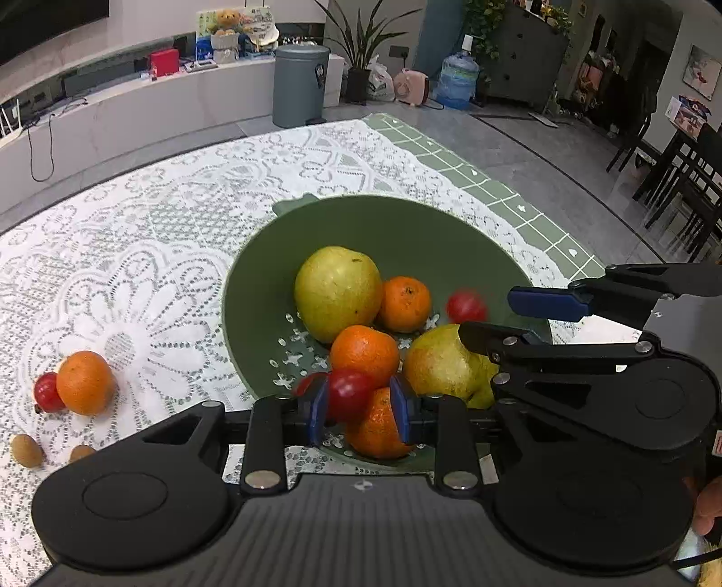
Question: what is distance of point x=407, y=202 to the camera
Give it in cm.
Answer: 25.3

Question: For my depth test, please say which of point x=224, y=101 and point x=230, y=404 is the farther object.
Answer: point x=224, y=101

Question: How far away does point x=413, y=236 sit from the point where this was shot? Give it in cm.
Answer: 26.5

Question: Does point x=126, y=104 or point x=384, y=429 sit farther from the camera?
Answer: point x=126, y=104

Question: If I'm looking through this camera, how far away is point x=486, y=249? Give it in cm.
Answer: 24.1

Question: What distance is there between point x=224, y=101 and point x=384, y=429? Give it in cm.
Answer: 168.8

